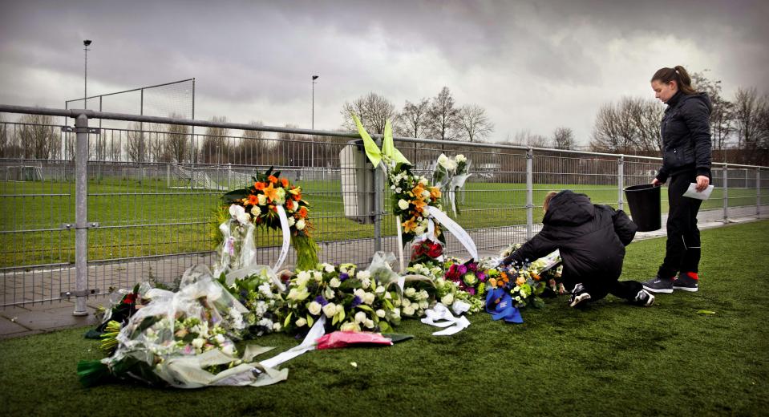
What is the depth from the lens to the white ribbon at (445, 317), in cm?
423.4
